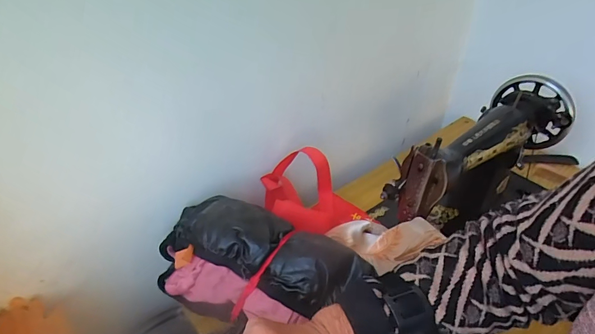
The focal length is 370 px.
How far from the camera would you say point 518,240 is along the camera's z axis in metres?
0.313

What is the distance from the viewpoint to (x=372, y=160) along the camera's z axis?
99.6 cm

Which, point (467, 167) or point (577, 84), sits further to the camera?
point (577, 84)

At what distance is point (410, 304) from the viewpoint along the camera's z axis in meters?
0.319

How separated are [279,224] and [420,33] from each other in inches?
17.02

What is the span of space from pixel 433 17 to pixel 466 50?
9.78 inches

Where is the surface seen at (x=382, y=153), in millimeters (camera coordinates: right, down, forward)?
(229, -37, 989)

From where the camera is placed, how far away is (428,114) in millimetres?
945

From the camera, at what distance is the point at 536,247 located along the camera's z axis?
11.53 inches

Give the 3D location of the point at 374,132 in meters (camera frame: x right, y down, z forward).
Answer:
(0.187, -0.084, 0.890)

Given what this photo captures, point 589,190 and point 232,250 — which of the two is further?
point 232,250

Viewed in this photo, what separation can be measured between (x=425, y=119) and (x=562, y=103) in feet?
1.110

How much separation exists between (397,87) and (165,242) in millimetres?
559

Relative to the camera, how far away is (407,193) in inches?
21.97

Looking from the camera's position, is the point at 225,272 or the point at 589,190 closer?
the point at 589,190

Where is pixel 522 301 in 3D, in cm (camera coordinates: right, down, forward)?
(19.7, 11.8, 32.1)

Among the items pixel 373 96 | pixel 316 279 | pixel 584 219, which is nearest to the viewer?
pixel 584 219

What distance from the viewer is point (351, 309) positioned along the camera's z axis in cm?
31.9

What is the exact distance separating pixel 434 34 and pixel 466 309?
526mm

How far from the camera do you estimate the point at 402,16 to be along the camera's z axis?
56.0 cm

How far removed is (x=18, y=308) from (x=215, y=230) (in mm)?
258

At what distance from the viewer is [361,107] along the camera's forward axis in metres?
0.788

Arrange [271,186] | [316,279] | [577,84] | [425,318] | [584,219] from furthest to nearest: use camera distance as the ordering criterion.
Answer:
[577,84]
[271,186]
[316,279]
[425,318]
[584,219]
